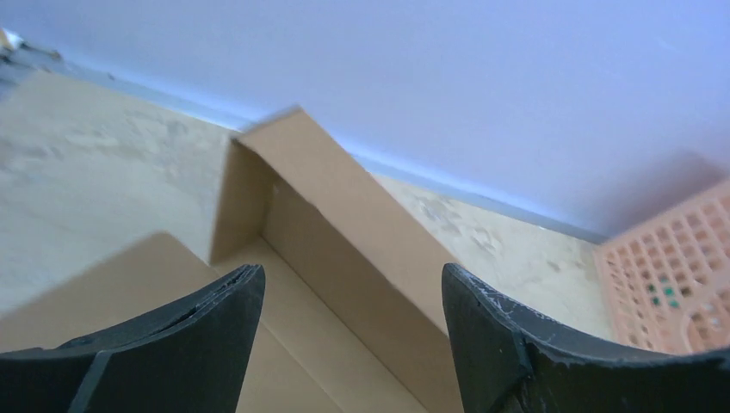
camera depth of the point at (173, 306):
3.8 inches
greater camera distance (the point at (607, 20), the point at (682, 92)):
the point at (682, 92)
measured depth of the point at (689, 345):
17.2 inches
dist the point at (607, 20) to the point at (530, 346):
16.5 inches
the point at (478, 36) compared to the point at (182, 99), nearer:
the point at (478, 36)
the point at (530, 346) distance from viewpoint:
2.8 inches
